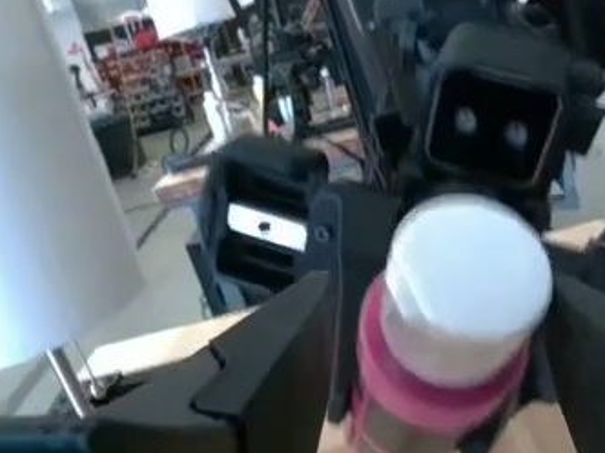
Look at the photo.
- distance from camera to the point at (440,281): 9.5 centimeters
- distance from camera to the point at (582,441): 8.5 centimeters
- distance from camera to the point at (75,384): 46.5 centimeters
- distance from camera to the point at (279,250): 23.5 centimeters
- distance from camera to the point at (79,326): 39.6 centimeters
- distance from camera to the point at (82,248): 39.7 centimeters
